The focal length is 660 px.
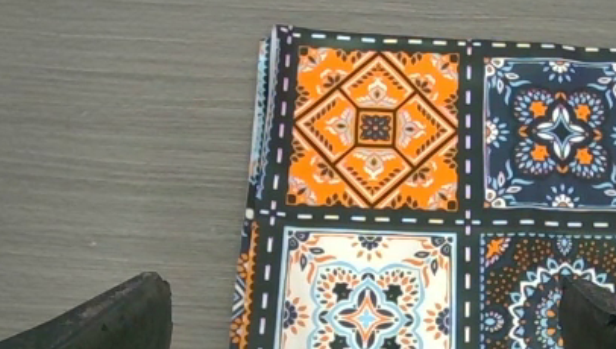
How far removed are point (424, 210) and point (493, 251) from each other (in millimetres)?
48

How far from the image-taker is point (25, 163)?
42.1 centimetres

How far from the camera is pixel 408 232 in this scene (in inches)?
15.26

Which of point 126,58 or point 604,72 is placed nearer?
point 604,72

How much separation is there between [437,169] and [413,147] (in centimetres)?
2.0

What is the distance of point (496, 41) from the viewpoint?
0.426 meters

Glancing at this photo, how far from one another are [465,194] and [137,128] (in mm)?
208

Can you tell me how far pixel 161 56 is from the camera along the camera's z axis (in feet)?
1.448

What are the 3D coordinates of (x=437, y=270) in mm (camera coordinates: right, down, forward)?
(77, 57, 378)

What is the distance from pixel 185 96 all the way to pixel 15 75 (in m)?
0.111

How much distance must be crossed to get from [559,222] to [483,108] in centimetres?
8.6

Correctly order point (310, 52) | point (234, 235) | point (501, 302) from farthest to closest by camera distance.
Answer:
point (310, 52) > point (234, 235) > point (501, 302)

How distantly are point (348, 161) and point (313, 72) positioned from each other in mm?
66

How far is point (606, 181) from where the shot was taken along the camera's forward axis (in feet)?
1.281

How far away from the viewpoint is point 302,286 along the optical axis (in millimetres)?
381

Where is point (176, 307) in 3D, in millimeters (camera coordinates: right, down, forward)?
(-75, 77, 383)

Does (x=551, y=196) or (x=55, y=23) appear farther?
(x=55, y=23)

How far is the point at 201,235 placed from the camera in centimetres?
39.7

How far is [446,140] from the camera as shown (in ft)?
1.335

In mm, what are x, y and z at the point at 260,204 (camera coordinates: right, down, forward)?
(-28, 18, 398)

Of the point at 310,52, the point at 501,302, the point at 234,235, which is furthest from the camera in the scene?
the point at 310,52

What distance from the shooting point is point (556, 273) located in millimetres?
372

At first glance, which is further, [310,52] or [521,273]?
[310,52]
